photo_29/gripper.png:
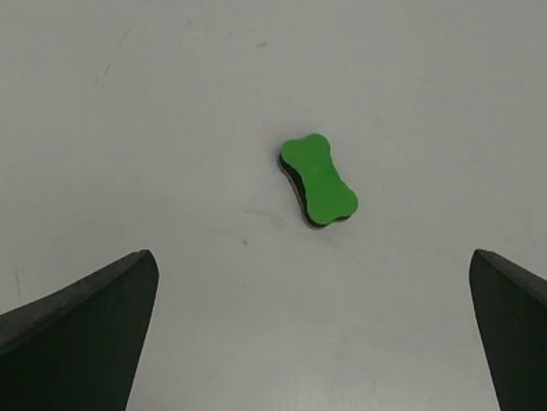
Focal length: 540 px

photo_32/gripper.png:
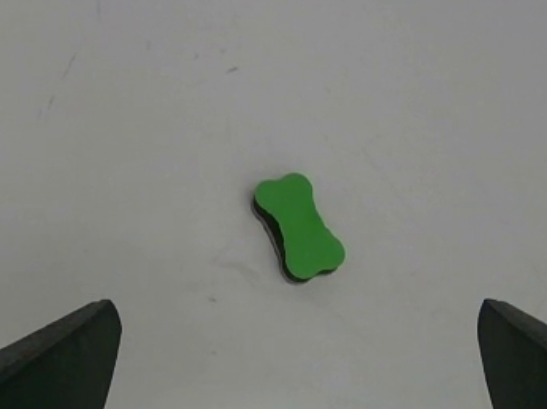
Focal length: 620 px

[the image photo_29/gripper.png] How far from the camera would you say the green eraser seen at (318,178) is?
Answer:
412 mm.
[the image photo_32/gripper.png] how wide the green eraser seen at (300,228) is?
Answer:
36 mm.
